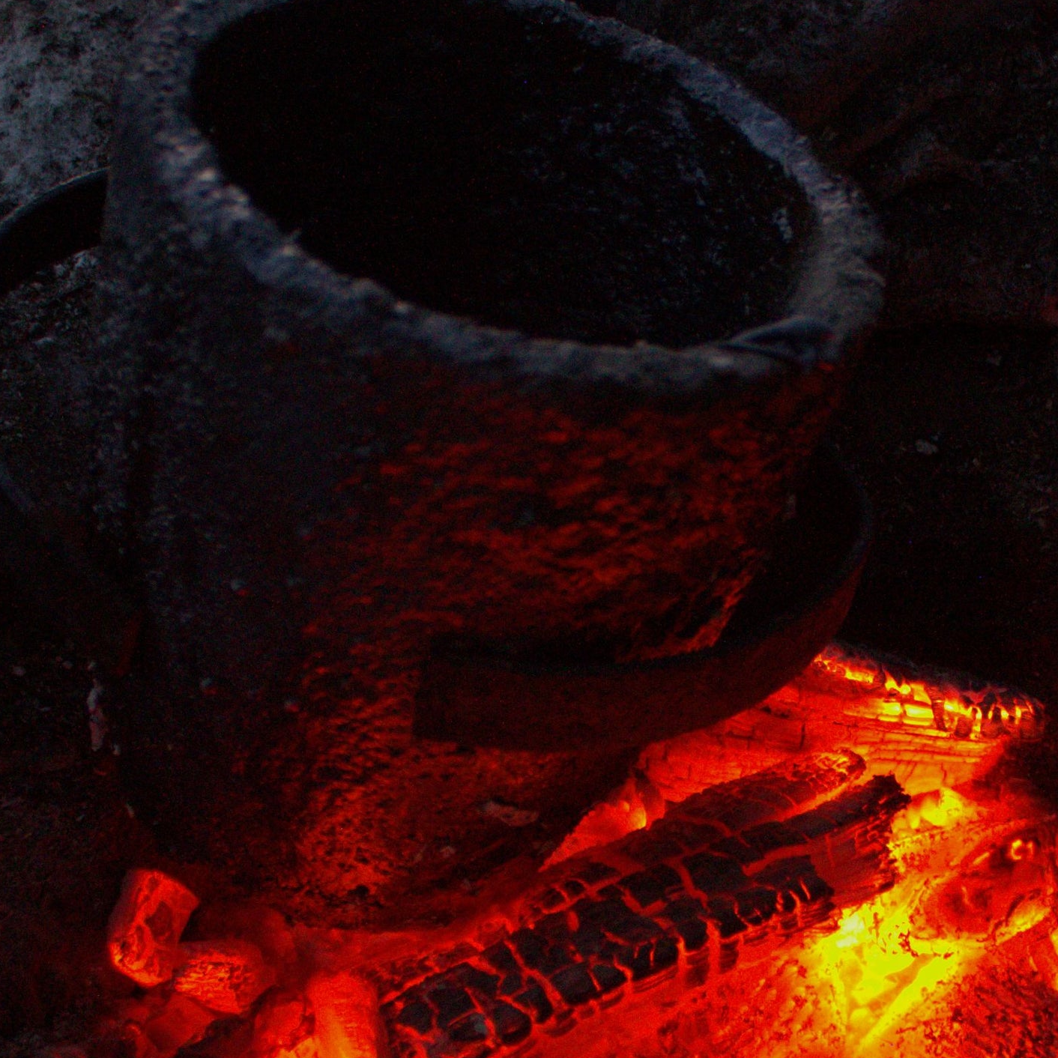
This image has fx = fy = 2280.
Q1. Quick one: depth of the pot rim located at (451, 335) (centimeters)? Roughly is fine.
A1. 32 cm

